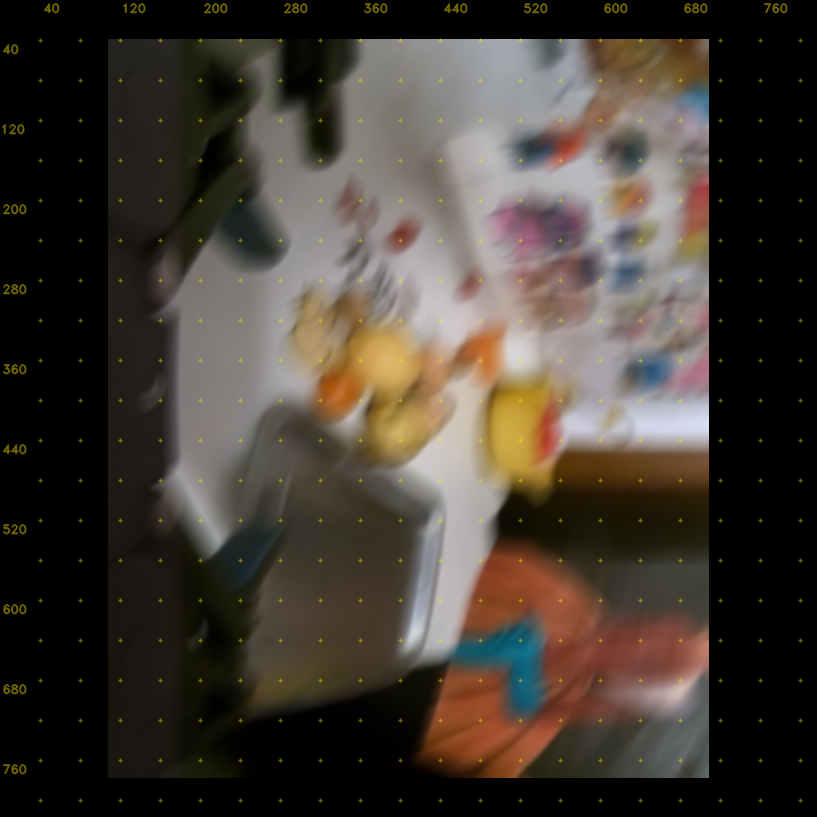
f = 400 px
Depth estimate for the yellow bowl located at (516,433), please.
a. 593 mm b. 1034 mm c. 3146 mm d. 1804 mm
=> a
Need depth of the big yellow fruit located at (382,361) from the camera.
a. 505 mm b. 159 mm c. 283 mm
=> c
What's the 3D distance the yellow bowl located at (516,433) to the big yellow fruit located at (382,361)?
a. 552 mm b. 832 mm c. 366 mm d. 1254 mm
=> c
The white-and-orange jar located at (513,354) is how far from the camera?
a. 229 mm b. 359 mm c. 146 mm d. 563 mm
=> d
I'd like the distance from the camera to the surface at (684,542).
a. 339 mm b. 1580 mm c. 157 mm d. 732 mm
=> d
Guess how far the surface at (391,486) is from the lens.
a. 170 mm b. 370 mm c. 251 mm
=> b
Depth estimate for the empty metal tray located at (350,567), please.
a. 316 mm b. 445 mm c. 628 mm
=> a
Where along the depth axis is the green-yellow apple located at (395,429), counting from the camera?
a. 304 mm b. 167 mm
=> a
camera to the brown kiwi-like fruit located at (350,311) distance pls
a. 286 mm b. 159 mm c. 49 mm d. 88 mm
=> a
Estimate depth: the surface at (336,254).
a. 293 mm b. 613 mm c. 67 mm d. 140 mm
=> a
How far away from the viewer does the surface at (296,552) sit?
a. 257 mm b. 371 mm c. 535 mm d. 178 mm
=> a
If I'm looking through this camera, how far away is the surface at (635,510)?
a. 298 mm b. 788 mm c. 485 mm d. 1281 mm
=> b
